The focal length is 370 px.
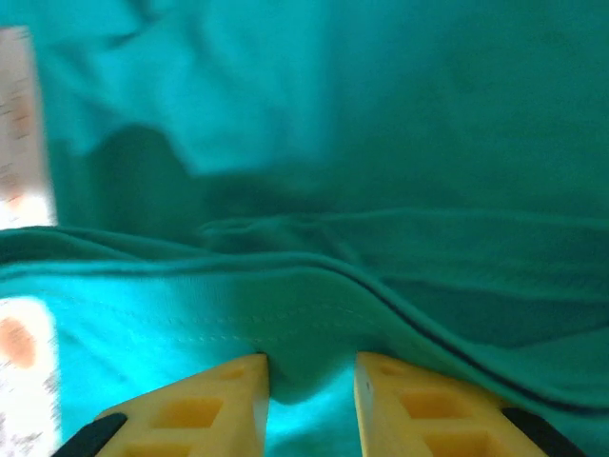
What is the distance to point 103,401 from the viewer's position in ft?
0.45

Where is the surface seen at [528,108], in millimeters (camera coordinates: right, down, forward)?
(48, -26, 80)

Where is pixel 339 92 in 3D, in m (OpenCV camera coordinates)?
(0.008, -0.034, 0.094)

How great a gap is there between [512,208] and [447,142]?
21 mm

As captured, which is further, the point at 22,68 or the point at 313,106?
the point at 22,68

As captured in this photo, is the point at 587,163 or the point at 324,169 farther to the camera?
the point at 324,169

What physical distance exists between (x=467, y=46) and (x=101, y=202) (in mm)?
130

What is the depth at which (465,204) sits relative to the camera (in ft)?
0.28

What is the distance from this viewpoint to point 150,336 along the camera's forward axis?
0.11m

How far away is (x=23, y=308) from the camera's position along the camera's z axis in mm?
181

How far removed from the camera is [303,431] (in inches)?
4.05

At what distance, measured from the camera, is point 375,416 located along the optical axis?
2.76 inches

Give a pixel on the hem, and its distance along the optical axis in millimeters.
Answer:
(313,314), 91 millimeters

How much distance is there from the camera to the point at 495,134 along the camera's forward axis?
83 millimetres

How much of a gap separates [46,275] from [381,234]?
10.8 cm

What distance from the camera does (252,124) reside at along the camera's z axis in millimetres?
103

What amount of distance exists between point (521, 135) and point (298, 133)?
5.3cm

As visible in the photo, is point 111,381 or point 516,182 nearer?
point 516,182
